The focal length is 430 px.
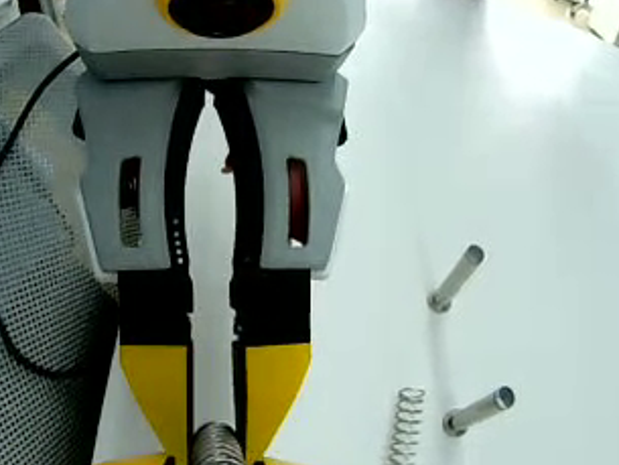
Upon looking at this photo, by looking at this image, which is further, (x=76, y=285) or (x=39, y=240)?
(x=76, y=285)

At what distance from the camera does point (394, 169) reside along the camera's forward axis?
34.8 centimetres

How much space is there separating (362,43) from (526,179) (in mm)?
241

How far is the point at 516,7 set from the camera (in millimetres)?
680

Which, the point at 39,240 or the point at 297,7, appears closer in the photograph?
the point at 297,7

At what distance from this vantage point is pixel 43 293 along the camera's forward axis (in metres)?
0.224

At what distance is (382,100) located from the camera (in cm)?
40.5

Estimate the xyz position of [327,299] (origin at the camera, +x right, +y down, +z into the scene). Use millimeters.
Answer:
(12, 42, 269)

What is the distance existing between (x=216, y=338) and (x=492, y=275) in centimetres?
20.2

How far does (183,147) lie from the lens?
0.412 ft

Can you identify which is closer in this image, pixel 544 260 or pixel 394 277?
pixel 394 277

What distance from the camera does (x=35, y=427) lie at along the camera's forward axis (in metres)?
0.194

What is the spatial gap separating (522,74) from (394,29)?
0.595 ft

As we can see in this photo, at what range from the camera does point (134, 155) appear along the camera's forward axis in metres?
0.116

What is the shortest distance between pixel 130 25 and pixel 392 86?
37.7 cm

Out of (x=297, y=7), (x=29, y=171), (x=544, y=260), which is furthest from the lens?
(x=544, y=260)

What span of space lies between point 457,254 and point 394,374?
107mm

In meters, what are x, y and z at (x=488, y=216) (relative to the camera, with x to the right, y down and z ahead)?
(0.149, -0.014, 0.334)

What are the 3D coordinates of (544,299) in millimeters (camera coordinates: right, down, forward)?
(185, 47, 295)

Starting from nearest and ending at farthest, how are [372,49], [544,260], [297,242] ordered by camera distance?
[297,242]
[544,260]
[372,49]

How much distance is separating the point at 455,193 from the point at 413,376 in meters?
0.161

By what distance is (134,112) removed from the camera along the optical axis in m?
0.116

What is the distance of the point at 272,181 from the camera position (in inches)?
4.96
